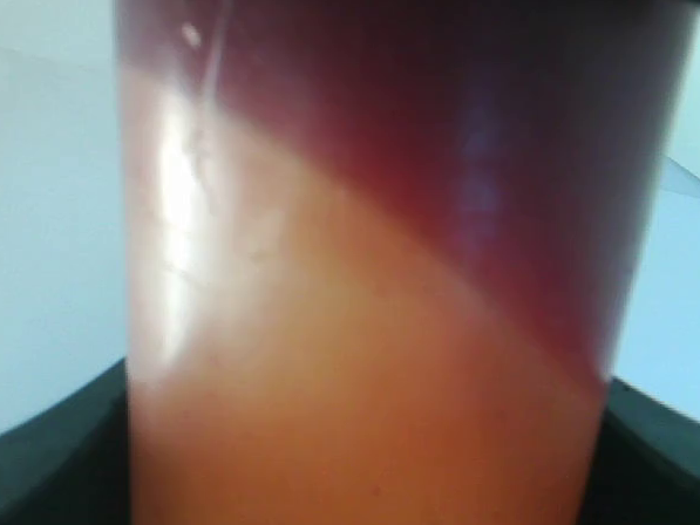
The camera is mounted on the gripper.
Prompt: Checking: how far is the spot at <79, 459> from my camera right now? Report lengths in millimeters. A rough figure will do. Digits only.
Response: 75

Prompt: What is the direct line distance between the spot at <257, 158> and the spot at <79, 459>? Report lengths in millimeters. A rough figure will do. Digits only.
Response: 45

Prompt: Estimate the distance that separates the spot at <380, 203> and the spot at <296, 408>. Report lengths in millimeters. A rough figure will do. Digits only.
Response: 27

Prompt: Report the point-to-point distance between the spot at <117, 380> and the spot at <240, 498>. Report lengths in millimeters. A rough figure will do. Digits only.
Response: 32

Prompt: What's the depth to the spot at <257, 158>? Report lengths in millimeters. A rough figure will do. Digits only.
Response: 62

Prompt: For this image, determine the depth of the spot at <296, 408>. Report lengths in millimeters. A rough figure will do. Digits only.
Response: 70

